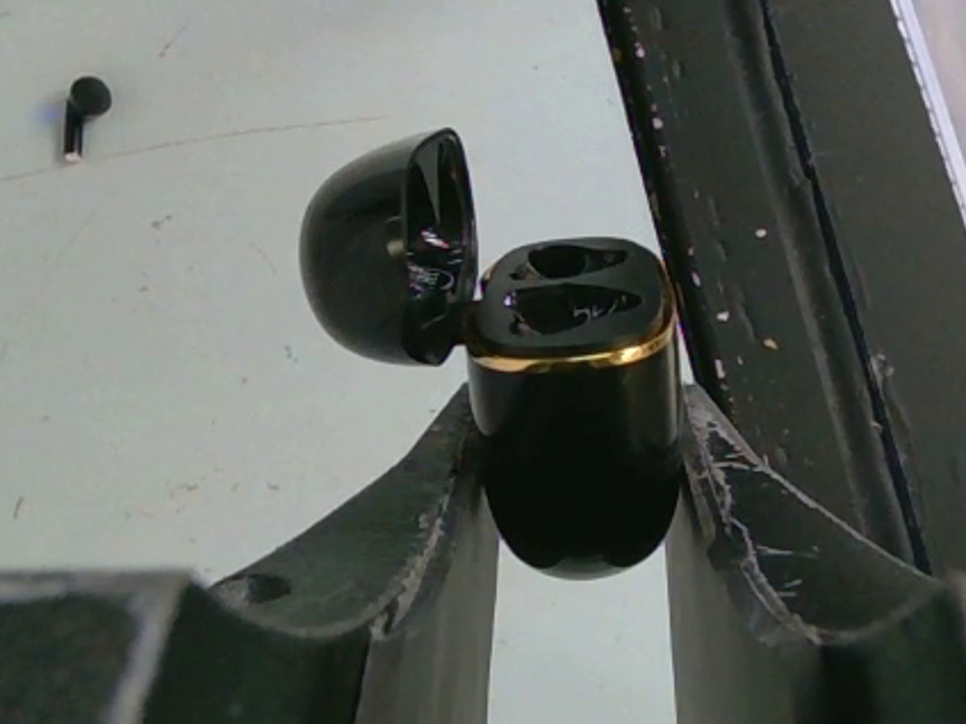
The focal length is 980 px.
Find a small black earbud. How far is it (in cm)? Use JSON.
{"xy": [87, 101], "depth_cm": 36.6}
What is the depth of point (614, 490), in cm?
10.1
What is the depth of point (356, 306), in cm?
10.4
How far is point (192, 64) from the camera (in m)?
0.381
